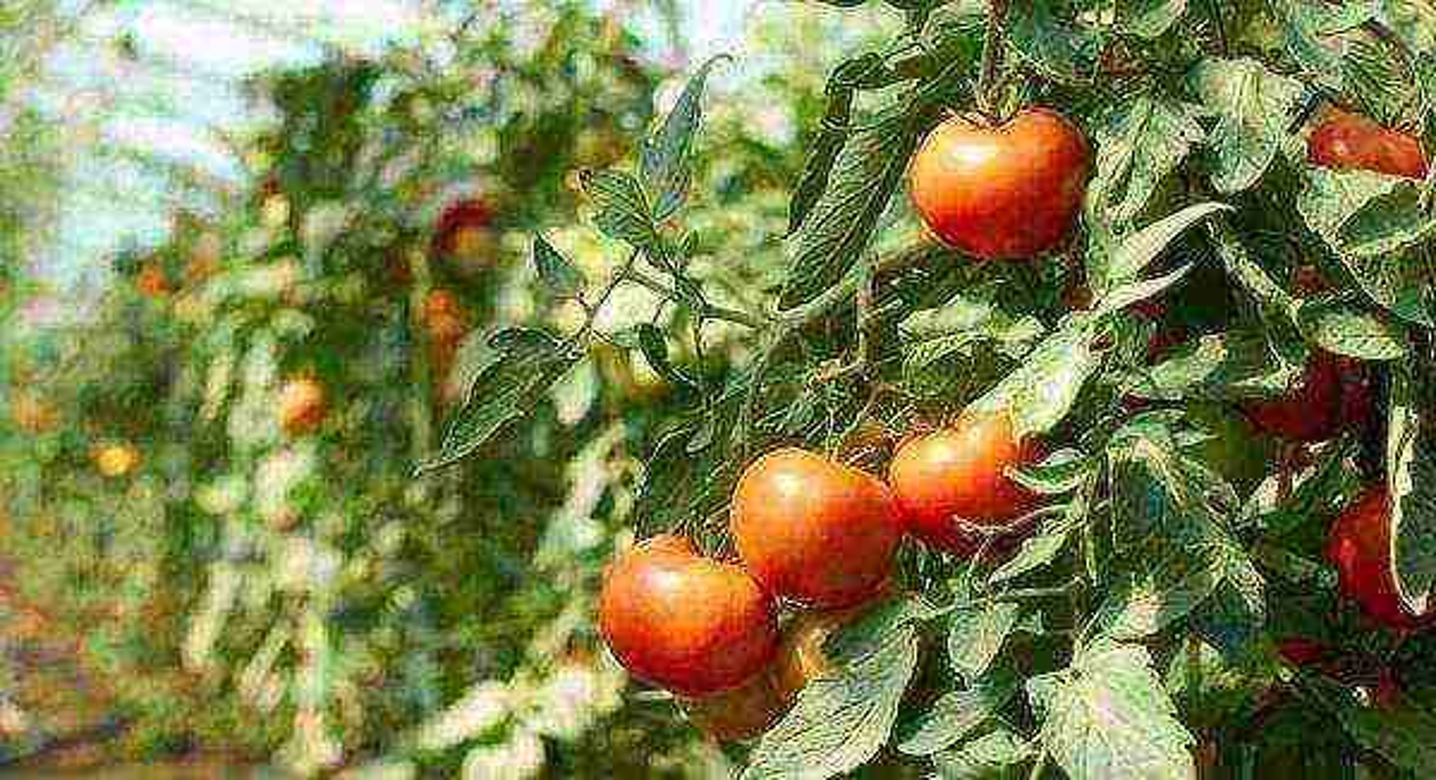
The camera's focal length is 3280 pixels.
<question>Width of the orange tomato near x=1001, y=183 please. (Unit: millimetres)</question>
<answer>69 mm.</answer>
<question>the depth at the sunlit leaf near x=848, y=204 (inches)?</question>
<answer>53.8 in.</answer>
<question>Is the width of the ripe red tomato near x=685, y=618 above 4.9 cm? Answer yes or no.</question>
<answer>Yes.</answer>
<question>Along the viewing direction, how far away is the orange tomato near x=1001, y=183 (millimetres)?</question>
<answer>1269 mm.</answer>
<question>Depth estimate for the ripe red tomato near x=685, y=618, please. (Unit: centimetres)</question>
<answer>133.8 cm.</answer>
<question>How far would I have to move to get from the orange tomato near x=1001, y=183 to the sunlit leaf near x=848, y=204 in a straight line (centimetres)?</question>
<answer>11.3 cm.</answer>
